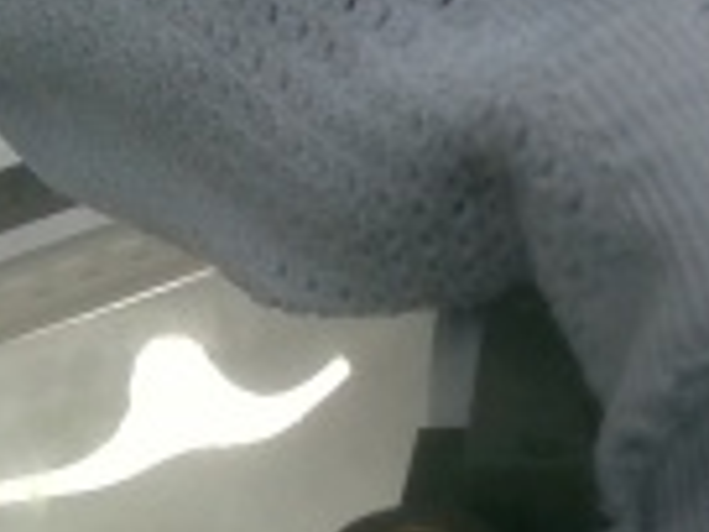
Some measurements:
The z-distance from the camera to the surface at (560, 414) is 3 in.
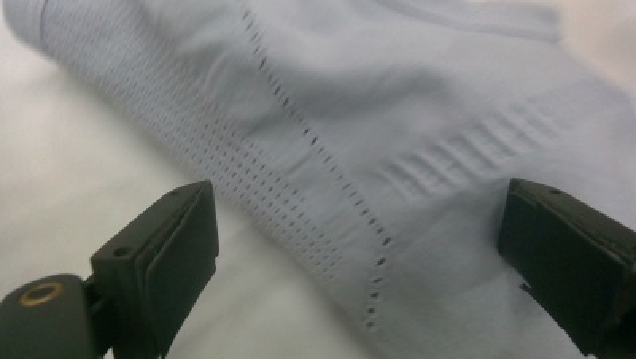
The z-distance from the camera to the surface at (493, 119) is 4 in.
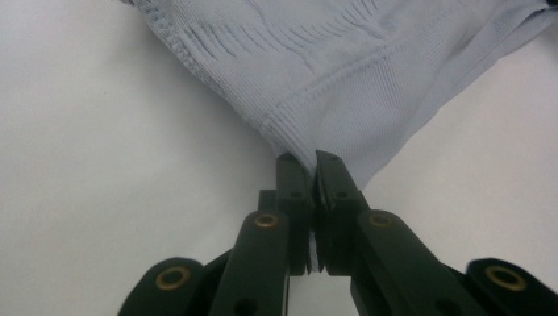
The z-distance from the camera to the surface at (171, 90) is 5 in.
